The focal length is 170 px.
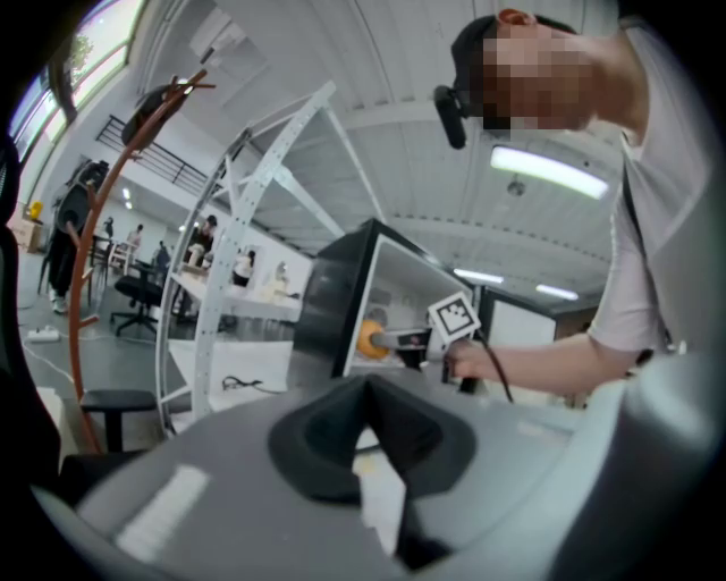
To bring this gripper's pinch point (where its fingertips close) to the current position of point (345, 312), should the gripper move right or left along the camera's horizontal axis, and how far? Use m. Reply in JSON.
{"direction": "left", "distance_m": 0.037}

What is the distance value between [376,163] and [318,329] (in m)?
2.249

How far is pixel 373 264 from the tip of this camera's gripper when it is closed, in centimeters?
19.5

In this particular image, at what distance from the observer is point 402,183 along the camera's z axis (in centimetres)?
206.9

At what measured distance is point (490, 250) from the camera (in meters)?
2.901

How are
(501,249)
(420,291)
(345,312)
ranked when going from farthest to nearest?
(501,249)
(420,291)
(345,312)

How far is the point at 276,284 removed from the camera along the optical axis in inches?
152.70

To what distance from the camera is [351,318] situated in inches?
10.19

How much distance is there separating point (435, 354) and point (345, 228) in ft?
5.243

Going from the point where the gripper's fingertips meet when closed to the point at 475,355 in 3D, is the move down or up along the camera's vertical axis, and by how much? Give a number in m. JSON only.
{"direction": "down", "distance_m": 0.057}

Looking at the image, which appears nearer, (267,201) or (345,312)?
(345,312)

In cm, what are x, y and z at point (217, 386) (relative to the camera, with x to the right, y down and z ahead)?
(-48.0, 31.4, 41.2)

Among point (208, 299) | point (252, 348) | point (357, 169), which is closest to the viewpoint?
point (208, 299)

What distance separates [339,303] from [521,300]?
1.872 ft

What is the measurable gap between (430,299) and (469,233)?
2616 millimetres

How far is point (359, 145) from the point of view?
5.130 ft

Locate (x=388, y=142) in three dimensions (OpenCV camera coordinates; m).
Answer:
(0.261, -1.595, 1.489)

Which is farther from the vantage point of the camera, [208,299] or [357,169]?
[357,169]

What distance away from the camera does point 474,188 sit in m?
1.734

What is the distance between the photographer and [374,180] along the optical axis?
82.53 inches

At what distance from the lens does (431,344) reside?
0.255m

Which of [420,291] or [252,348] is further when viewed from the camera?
[252,348]

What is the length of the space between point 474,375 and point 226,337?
1.383 meters

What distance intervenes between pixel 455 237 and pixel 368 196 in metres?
2.577

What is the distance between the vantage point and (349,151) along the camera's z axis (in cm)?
71.0

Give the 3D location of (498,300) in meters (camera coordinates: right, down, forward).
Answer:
(0.397, 0.029, 0.430)

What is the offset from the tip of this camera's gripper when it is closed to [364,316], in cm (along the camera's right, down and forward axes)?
(-0.7, 2.3, 39.8)
